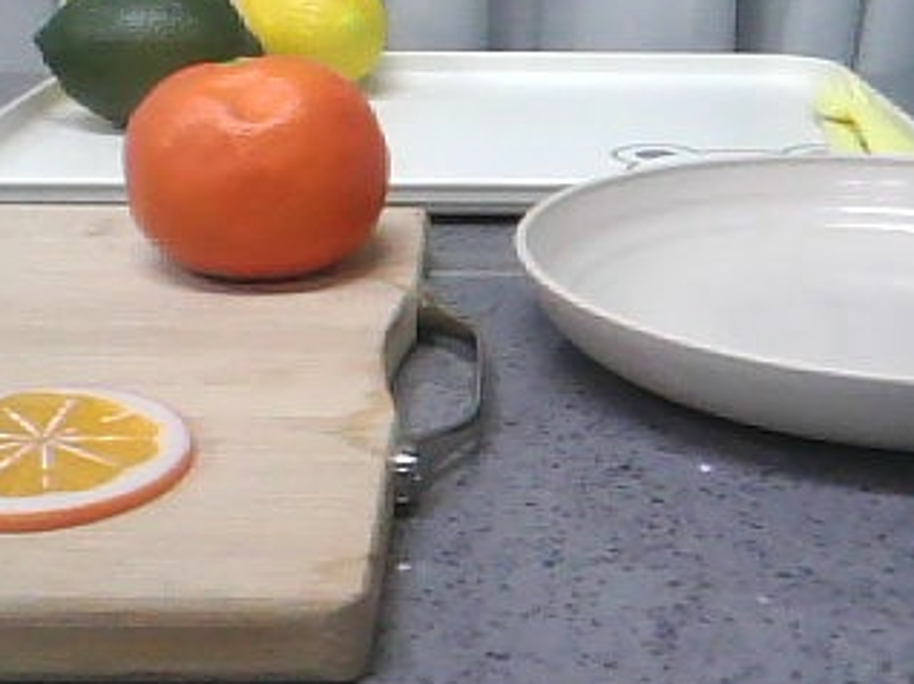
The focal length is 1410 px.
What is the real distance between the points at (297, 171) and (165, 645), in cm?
16.1
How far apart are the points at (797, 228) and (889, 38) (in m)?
0.356
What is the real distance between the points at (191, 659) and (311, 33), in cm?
47.1
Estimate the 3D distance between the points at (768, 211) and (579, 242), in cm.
7.3
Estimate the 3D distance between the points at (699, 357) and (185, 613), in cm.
12.8
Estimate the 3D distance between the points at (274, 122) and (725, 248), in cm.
15.8
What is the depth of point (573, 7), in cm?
77.2
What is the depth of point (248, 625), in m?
0.231
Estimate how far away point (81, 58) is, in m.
0.581
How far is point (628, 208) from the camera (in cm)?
44.0
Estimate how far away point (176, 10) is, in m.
0.581
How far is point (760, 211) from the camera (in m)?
0.456
